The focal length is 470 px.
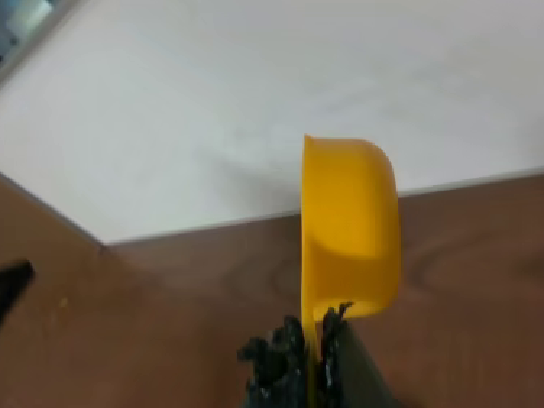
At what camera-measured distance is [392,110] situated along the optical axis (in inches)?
17.16

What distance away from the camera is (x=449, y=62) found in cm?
37.3

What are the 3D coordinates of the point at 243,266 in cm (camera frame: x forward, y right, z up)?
(64.6, -3.7, -8.5)

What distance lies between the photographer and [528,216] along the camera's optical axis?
40.2cm

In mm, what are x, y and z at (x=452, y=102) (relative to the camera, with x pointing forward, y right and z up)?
(401, 158, 90)

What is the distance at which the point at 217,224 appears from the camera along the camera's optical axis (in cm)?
76.7

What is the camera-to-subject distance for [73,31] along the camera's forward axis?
53.3cm

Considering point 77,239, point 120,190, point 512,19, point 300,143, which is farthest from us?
point 77,239

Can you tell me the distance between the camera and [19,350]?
3.045 ft

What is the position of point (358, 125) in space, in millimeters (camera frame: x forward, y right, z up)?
(466, 87, 79)

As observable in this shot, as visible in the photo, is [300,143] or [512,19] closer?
[512,19]

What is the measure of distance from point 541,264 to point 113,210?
0.72 m

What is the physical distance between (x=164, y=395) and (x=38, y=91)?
1.440 feet

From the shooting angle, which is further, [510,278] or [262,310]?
[262,310]

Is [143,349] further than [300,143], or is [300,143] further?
[143,349]

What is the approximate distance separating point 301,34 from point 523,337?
306 mm

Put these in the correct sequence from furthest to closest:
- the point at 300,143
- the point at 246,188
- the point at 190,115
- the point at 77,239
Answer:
the point at 77,239, the point at 246,188, the point at 190,115, the point at 300,143

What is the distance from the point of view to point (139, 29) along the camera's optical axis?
1.597 feet

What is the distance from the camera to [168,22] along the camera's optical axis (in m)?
0.46

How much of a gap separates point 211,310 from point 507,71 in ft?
1.49

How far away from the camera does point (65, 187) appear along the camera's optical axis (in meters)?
0.88

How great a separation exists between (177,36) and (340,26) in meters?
0.18

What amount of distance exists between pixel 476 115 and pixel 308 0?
17.6 cm
